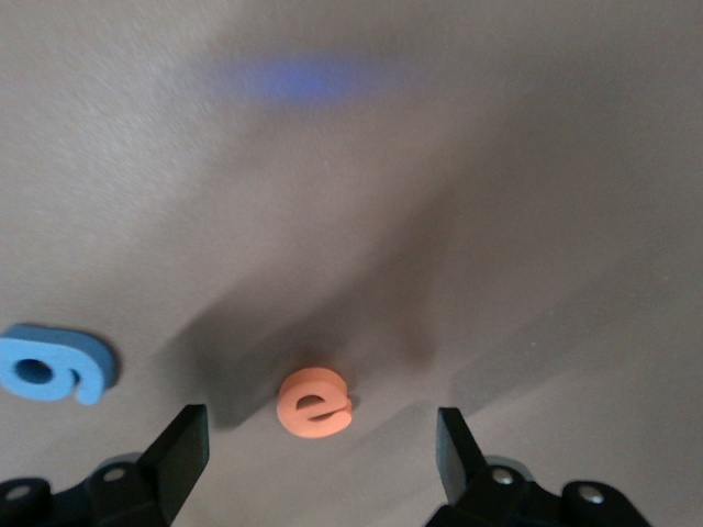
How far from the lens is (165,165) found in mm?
122

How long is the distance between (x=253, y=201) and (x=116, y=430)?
10.5cm

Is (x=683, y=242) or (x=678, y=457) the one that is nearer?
(x=683, y=242)

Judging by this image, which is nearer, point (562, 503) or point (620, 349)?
point (562, 503)

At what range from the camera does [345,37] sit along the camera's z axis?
0.111 metres

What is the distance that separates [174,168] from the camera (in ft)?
0.401

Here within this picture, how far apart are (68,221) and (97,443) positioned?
88mm

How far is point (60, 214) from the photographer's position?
0.125m

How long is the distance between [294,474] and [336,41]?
0.517ft

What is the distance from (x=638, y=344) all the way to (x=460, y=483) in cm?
9.1

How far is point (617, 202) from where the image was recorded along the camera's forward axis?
0.439 ft

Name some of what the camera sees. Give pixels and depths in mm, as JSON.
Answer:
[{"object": "blue letter", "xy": [55, 378], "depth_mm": 137}]

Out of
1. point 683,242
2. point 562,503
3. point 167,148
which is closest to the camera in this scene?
point 562,503

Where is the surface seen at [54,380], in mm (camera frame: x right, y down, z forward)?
(-98, 38, 137)

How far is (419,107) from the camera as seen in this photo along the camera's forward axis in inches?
4.70

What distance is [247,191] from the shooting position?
12.6 cm

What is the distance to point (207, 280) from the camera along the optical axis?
13.6cm

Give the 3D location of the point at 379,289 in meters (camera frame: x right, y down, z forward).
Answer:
(0.008, 0.008, 0.141)
